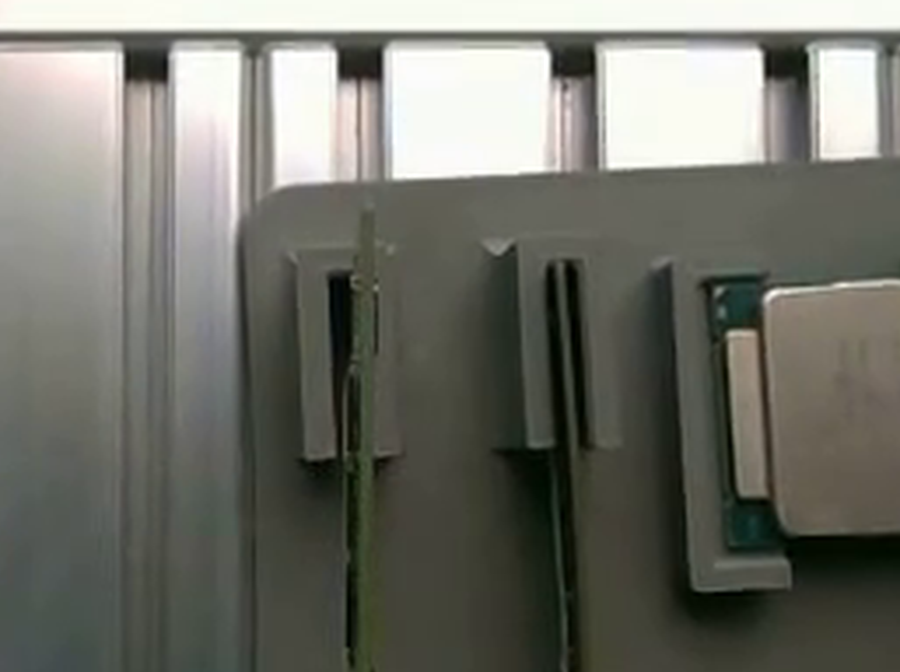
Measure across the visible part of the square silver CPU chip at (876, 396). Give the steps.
Physical size ≈ 4.3 cm
Endpoints: (869, 281), (886, 533)
Size in the image = √((886 − 869)² + (533 − 281)²) = 253 px
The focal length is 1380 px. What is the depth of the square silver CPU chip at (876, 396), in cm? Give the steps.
Depth = focal length × physical size ÷ size in the image = 1380 × 4.3 ÷ 253 = 23.5 cm
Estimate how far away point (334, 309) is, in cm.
23.1
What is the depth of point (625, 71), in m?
0.258
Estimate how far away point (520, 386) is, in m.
0.229
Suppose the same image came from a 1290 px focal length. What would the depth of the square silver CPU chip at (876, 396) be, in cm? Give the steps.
Depth = focal length × physical size ÷ size in the image = 1290 × 4.3 ÷ 253 = 21.9 cm
